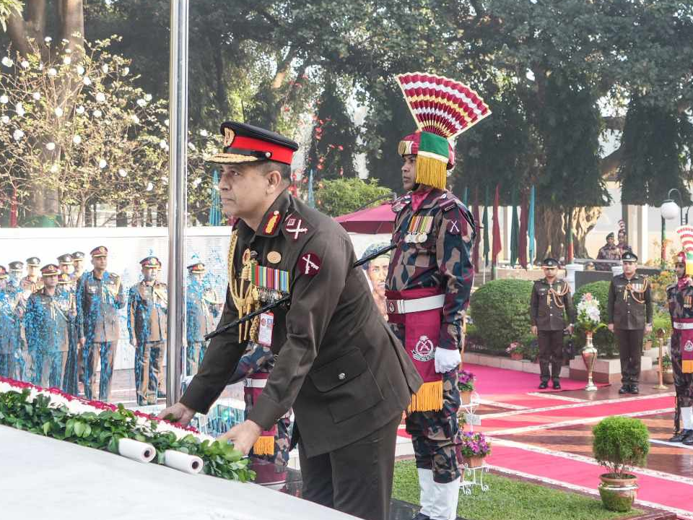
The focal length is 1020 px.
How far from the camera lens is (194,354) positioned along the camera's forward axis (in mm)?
10006

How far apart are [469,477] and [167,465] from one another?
201 inches

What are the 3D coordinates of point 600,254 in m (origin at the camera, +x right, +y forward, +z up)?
(5.47, 22.33, 0.12)

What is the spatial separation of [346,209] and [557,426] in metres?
10.8

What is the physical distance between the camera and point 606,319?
46.3 ft

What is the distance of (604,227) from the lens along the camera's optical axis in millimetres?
51547

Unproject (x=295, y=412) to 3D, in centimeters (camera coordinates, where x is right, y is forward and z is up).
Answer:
(-16, 325, -48)

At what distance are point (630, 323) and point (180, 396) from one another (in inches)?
362

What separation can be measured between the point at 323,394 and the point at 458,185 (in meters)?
22.0

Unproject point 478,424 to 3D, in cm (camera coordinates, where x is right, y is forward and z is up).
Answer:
(131, 1020, -163)

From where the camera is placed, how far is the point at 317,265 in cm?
295

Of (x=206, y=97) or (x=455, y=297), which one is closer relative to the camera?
(x=455, y=297)

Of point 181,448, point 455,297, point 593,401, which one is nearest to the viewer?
point 181,448

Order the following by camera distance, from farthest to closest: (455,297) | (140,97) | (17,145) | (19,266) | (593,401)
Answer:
(140,97), (17,145), (593,401), (19,266), (455,297)

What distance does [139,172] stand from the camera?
1699 centimetres

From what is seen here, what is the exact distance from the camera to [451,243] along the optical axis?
5.07 m

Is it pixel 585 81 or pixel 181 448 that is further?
pixel 585 81

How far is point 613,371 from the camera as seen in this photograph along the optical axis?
13.7 meters

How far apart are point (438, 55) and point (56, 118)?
400 inches

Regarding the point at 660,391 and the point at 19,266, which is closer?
the point at 19,266

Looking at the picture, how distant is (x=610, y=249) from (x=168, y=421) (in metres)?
20.4

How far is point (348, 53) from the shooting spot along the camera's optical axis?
22767mm

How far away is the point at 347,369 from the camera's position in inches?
125
